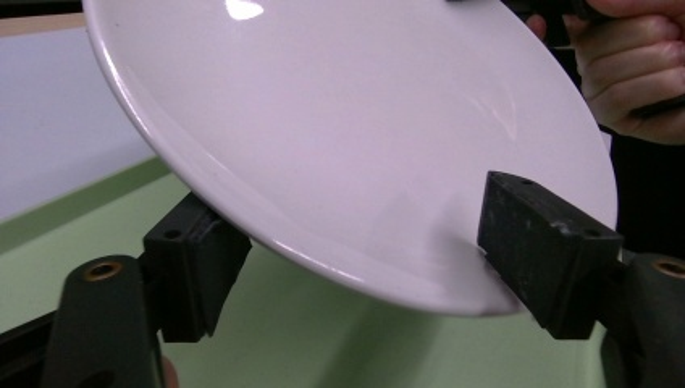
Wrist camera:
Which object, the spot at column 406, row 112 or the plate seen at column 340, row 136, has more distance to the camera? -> The spot at column 406, row 112.
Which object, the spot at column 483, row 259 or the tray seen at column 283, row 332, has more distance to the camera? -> The tray seen at column 283, row 332.
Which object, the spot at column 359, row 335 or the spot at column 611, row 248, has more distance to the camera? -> The spot at column 359, row 335.
